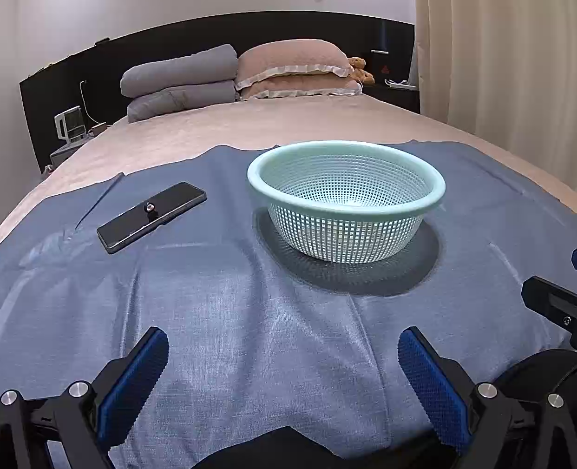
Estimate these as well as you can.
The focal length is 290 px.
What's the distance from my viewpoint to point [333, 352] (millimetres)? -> 198
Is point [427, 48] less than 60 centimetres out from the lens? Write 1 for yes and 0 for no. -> 0
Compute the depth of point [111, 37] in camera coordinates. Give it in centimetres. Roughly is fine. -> 128
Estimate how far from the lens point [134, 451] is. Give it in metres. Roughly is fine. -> 0.14
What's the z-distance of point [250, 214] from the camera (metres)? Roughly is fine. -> 0.35
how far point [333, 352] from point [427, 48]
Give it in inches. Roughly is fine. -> 75
